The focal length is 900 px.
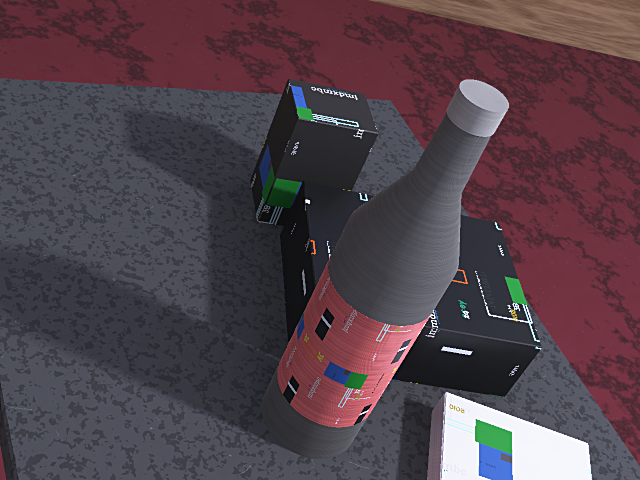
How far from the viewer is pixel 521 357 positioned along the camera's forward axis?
733 mm

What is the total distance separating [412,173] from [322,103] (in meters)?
0.267

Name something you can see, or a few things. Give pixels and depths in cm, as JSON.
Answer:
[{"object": "bottle", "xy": [379, 287], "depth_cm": 54.4}]

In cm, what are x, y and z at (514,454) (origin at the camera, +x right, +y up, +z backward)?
(14.9, -16.5, -68.8)

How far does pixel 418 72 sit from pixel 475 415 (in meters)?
2.643

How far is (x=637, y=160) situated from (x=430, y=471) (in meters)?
2.886

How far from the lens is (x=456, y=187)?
52.0 centimetres

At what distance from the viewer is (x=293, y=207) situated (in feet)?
2.611

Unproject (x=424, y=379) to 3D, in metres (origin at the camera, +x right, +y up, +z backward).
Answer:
(0.086, -0.115, -0.742)

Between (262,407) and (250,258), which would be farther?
(250,258)

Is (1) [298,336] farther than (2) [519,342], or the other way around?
(2) [519,342]

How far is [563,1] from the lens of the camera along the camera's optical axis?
3.718 m

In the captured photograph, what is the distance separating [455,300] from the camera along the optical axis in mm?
732

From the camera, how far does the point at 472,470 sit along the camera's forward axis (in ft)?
2.174

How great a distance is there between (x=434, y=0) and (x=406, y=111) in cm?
81.4

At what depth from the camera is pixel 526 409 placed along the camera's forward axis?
0.768 m

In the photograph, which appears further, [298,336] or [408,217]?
[298,336]

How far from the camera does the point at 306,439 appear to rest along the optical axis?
641 mm
